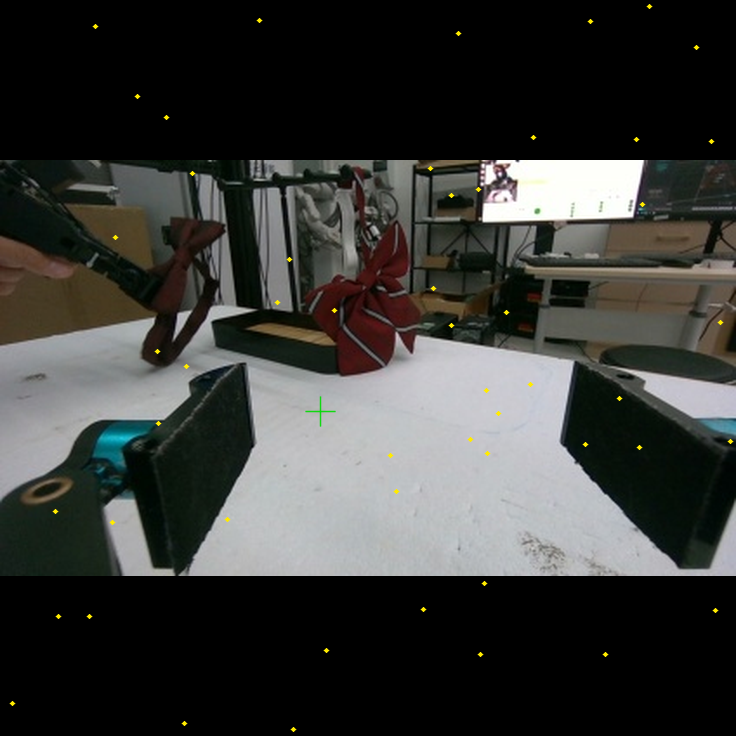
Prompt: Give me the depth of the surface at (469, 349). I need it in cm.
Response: 44.4

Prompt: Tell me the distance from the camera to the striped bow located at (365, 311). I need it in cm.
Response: 36.5

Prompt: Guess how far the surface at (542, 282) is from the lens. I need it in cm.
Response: 259.3

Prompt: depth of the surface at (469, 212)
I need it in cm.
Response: 284.7

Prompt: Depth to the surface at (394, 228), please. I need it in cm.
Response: 35.9

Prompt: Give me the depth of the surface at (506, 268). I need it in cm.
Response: 280.3

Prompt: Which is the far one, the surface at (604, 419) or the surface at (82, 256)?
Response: surface at (82, 256)

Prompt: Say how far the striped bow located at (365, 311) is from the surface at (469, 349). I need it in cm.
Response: 14.9

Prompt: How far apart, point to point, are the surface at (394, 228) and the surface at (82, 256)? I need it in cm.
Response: 26.3

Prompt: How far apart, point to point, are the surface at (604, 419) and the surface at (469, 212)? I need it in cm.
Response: 308.6

